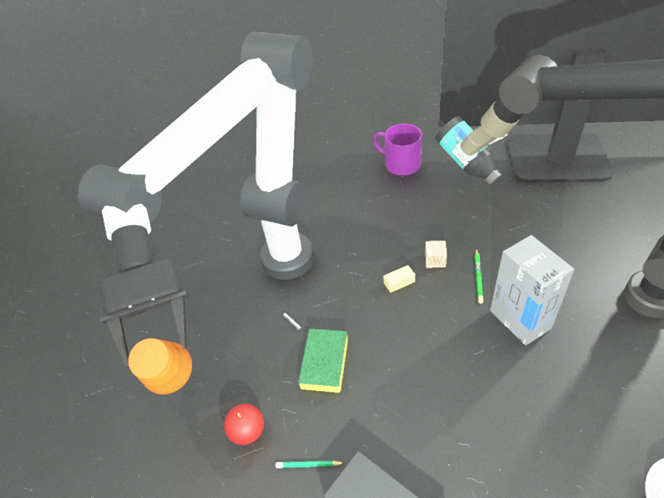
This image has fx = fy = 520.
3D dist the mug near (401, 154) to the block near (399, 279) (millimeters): 346
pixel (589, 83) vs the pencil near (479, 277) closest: pixel (589, 83)
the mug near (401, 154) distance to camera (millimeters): 1233
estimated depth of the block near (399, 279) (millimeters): 1035
